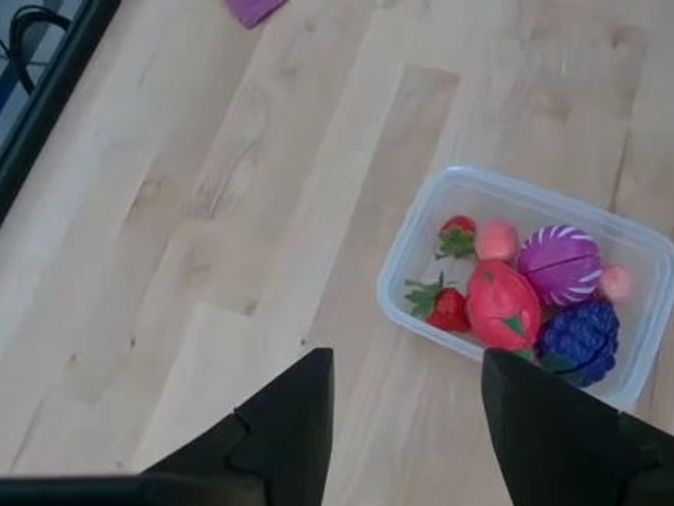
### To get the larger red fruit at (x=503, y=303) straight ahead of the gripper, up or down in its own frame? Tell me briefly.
Shift down.

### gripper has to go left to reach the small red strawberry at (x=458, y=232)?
No

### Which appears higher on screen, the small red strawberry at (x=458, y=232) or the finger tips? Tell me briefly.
The small red strawberry at (x=458, y=232) is higher in the image.

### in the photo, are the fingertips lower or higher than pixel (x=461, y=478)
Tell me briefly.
In the photo, the fingertips appear higher than pixel (x=461, y=478).

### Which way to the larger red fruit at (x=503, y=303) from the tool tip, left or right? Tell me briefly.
Looks like right.

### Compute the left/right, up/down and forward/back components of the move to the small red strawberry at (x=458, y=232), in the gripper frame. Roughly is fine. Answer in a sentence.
Move the gripper 6 cm right, 4 cm down and 27 cm forward.

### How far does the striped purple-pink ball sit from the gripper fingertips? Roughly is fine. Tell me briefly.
Around 25 cm, I'd say.

